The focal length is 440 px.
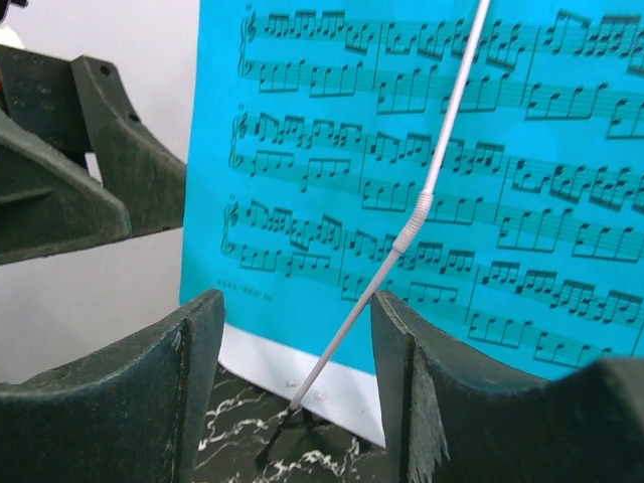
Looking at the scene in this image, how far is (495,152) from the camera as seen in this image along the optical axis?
0.15 meters

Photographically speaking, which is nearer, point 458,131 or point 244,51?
point 458,131

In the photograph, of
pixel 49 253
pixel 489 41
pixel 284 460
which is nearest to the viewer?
pixel 489 41

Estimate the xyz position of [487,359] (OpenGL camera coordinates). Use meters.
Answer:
(0.032, -0.023, -0.083)

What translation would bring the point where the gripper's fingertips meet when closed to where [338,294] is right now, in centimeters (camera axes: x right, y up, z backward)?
(1.6, -0.3, -3.5)

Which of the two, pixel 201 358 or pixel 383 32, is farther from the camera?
pixel 383 32

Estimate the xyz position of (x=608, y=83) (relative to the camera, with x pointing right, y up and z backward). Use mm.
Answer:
(87, 48, -132)

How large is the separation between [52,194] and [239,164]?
0.07 meters

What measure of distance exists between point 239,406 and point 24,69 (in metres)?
0.65

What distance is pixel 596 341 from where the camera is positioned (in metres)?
0.15

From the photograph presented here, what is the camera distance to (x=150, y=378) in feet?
0.26

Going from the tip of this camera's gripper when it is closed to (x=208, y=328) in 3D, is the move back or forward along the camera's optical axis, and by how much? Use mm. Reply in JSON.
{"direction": "back", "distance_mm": 24}

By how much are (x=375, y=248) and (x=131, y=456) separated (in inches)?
4.73

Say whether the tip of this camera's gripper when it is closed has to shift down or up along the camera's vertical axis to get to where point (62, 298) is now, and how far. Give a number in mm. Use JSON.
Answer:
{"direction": "down", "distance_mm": 72}

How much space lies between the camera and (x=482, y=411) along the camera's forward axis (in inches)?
1.97

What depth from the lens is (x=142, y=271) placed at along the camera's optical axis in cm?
70.9

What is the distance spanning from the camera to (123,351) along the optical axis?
0.09m

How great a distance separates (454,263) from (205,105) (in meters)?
0.12

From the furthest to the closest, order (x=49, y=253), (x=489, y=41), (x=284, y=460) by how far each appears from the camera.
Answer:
(x=284, y=460), (x=49, y=253), (x=489, y=41)

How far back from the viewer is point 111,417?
0.07 metres

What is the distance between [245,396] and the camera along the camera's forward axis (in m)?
0.76

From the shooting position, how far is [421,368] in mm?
80

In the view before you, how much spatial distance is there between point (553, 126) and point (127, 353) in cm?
14.0

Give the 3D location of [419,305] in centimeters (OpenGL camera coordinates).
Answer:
(3.9, -2.6, -17.4)

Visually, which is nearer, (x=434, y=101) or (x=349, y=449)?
(x=434, y=101)

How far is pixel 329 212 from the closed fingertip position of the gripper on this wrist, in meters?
0.04

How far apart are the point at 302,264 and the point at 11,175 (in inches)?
4.66
